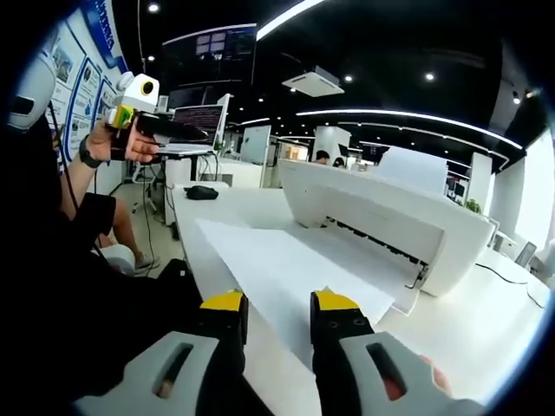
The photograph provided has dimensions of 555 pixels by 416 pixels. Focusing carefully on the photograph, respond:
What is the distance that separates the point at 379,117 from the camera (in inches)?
157.29

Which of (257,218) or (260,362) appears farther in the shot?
(257,218)

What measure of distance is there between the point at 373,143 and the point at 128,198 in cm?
613.0

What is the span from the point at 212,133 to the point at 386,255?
870 millimetres

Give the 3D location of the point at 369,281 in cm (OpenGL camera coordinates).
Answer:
(12.5, -9.6, -21.3)

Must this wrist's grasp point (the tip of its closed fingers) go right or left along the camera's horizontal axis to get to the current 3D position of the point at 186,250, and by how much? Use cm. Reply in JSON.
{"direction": "left", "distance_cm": 15.2}

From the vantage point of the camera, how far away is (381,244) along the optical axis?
0.30 meters

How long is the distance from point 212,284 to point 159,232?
1933mm

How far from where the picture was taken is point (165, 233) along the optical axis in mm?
1694

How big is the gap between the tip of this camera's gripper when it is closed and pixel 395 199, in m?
0.17

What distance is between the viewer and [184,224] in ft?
1.08

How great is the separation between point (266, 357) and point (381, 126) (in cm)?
567.9

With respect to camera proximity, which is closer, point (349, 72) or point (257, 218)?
point (257, 218)

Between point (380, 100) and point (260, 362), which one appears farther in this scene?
point (380, 100)

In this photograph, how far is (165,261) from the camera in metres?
1.26

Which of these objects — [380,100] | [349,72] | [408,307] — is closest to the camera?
[408,307]

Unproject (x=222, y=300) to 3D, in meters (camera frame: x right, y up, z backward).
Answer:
(-0.031, -0.050, -0.089)

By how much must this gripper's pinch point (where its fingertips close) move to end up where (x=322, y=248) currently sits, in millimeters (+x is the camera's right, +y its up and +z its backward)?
(64, -9, -174)

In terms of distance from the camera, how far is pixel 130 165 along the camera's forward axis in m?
3.68

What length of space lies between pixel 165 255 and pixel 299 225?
143.2 centimetres

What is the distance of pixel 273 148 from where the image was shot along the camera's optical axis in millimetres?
5142

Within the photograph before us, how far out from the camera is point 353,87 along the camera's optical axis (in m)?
3.10

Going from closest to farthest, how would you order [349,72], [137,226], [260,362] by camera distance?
[260,362], [137,226], [349,72]

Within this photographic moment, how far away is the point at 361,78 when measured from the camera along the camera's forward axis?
2626 millimetres

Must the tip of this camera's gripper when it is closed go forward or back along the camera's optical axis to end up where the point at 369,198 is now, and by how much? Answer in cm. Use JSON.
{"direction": "forward", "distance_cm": 10.1}

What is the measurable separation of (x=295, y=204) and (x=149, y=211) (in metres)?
2.51

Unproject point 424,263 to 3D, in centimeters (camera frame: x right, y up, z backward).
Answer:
(25.0, -9.2, -22.8)
